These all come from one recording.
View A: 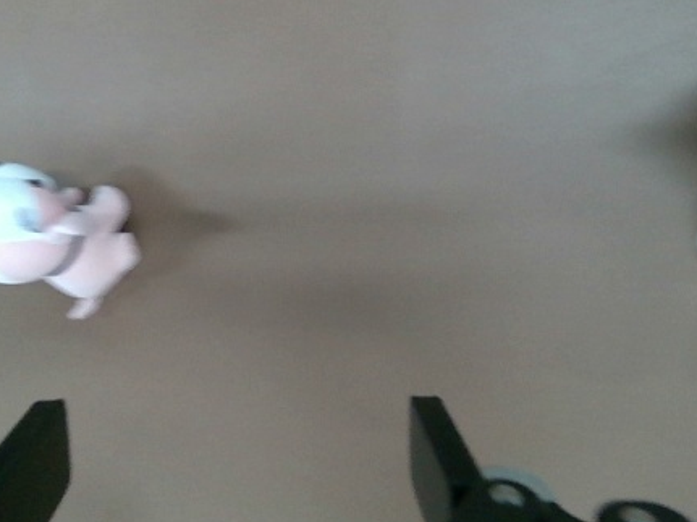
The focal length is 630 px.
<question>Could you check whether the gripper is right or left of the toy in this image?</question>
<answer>right</answer>
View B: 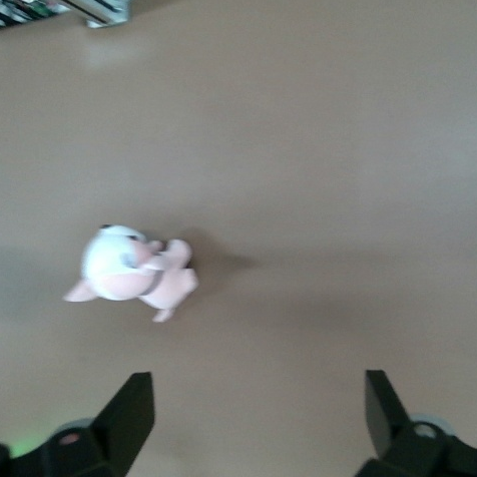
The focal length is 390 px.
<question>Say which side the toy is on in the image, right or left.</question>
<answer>left</answer>
